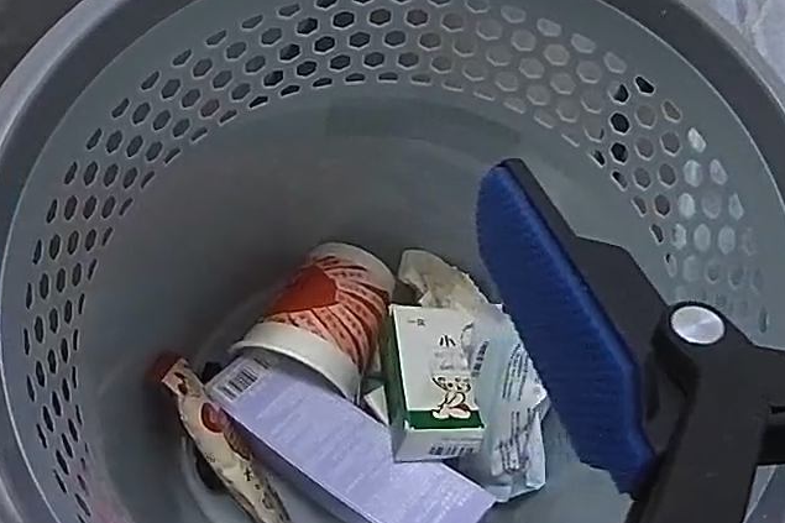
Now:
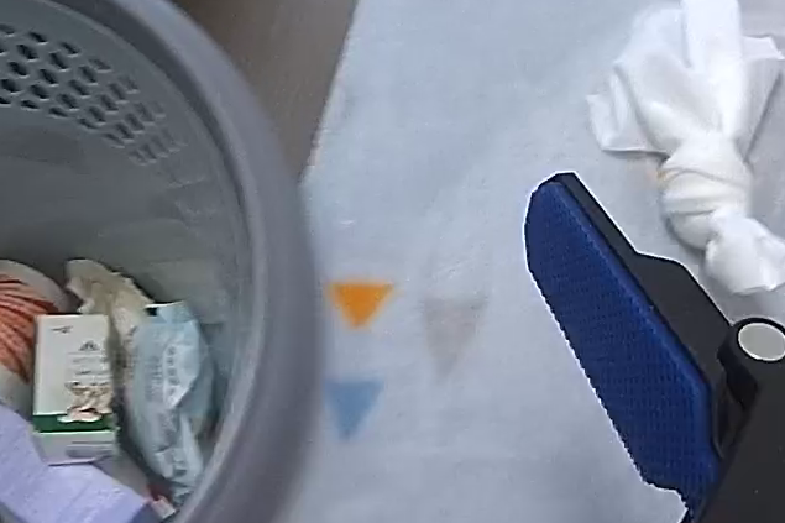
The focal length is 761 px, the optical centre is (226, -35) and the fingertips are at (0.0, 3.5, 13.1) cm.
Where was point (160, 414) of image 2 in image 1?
[513, 412]
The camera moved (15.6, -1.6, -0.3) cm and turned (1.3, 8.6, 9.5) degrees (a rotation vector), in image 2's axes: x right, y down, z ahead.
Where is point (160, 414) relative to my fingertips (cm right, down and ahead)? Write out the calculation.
In image 1: (513, 412)
Lens distortion: too large to triangulate
Depth: about 31.2 cm
Right of the camera: about -3.1 cm
Down from the camera: about 21.1 cm
From the fingertips = (right, down, depth) - fingertips = (-3.1, 21.1, 31.2) - (0.0, 3.5, 13.1) = (-3.1, 17.6, 18.1) cm
Would the fingertips close on that exact spot? no
